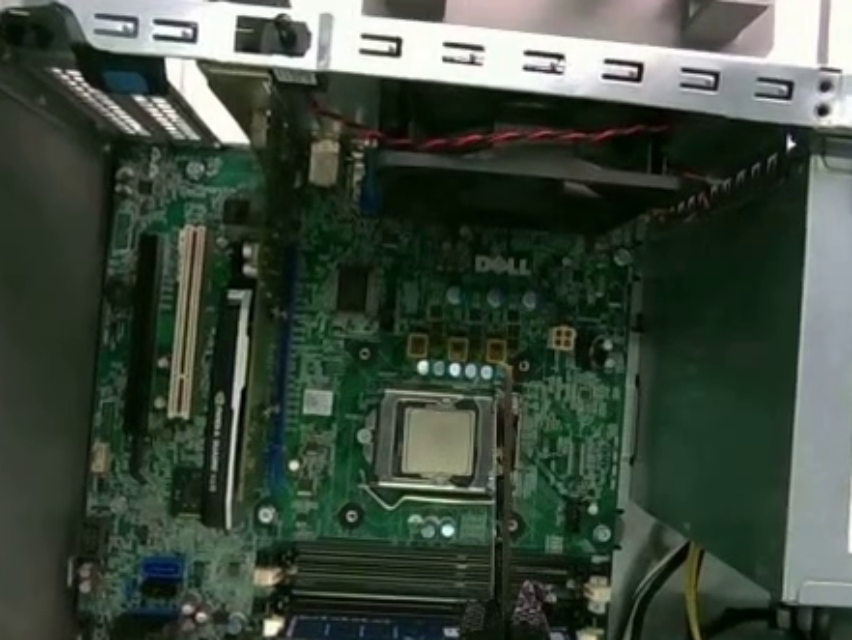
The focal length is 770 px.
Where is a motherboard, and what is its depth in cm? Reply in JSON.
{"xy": [313, 360], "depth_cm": 35.6}
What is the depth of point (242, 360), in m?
0.284
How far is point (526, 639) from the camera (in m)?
0.132
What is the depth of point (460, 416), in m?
0.355
